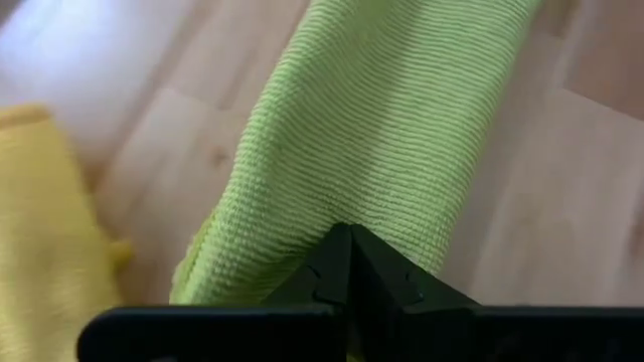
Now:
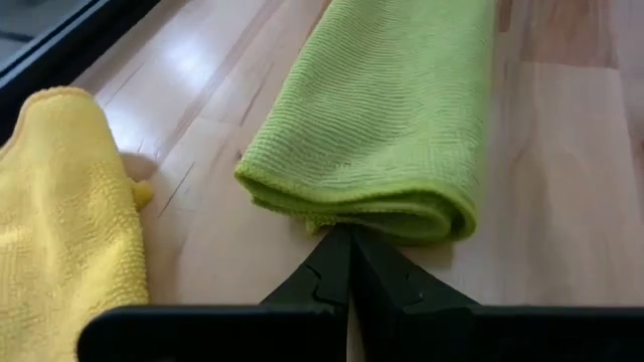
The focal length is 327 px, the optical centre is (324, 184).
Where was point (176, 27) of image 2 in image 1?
out of view
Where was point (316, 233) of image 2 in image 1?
hidden
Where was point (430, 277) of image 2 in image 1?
on the gripper
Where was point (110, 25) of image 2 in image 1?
out of view
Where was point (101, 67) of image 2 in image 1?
out of view
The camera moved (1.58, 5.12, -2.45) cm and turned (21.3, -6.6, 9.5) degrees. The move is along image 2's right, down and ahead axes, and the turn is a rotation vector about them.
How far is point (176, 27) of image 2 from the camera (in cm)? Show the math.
Match in image 1: out of view, so can't triangulate
Depth ≈ 20.0 cm
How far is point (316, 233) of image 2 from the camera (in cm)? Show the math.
Match in image 1: hidden, so can't triangulate
Depth ≈ 11.3 cm
